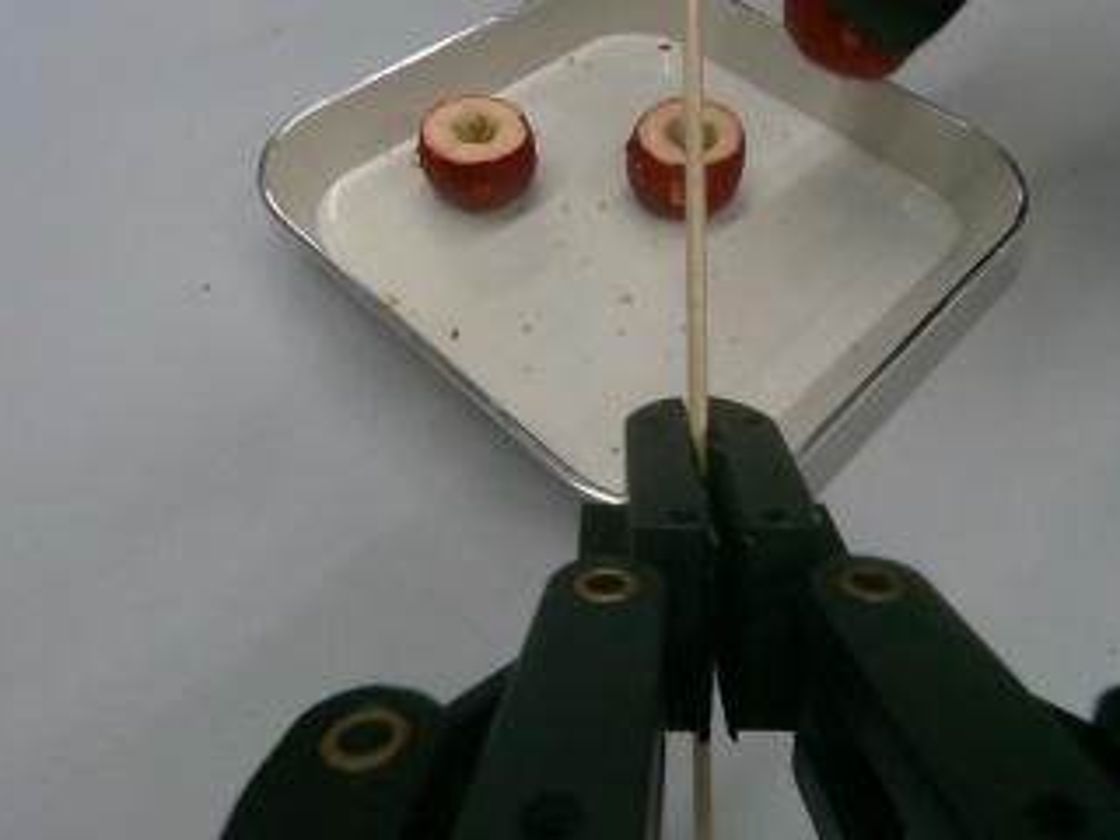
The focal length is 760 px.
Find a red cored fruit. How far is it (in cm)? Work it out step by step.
Pixel: (477, 159)
Opposite edges: (476, 96), (476, 211)
Apparent size = 211 − 96 = 115 px
True size ≈ 3.0 cm
Depth = focal length × true size ÷ apparent size = 760 × 3.0 ÷ 115 = 19.8 cm
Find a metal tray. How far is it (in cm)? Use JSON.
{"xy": [866, 232], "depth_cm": 20.1}
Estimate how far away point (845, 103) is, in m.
0.218
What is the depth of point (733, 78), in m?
0.235
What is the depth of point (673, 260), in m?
0.191
